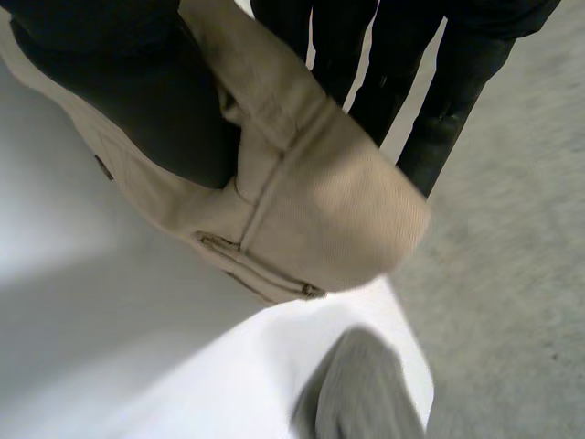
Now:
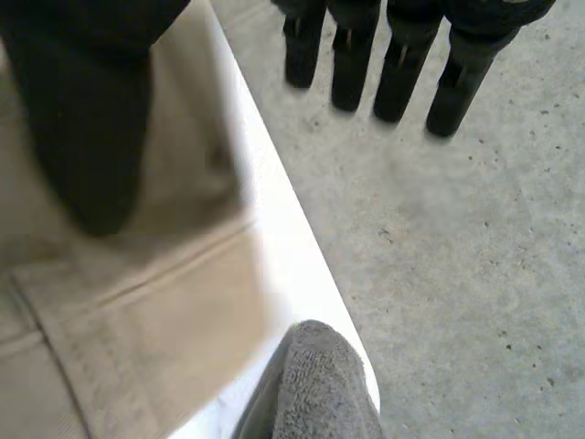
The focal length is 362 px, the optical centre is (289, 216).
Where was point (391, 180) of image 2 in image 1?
[439, 211]
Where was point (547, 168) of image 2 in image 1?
[583, 199]
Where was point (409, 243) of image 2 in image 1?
[456, 263]
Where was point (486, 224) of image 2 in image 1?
[526, 248]
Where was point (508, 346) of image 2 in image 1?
[553, 356]
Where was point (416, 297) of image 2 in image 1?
[465, 309]
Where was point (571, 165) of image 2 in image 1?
out of view
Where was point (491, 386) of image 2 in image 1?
[539, 392]
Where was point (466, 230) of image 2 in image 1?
[508, 252]
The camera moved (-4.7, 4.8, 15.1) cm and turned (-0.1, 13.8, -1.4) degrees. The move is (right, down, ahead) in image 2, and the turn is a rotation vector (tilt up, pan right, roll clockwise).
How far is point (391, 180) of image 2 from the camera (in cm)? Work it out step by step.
Match in image 1: (439, 211)
Lens distortion: small
With the camera's turn undone = (439, 211) rotated by (0.1, -13.8, 1.4) degrees = (345, 213)
Parallax in x = 345 - 391 = -46 px
Pixels from centre = 345 - 289 = 56 px
Depth = (focal length · move right - pixels from centre · move ahead) / parallax = (362 · (-4.7) - 56 · 15.1) / (-46) = (-1701.4 - 845.6) / (-46) = -2547 / (-46) = 55.4 cm
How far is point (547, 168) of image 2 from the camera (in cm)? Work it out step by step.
Match in image 1: (583, 199)
Lens distortion: small
With the camera's turn undone = (583, 199) rotated by (0.1, -13.8, 1.4) degrees = (460, 206)
Parallax in x = 460 - 547 = -87 px
Pixels from centre = 460 - 289 = 171 px
Depth = (focal length · move right - pixels from centre · move ahead) / parallax = (362 · (-4.7) - 171 · 15.1) / (-87) = (-1701.4 - 2582.1) / (-87) = -4283.5 / (-87) = 49.2 cm
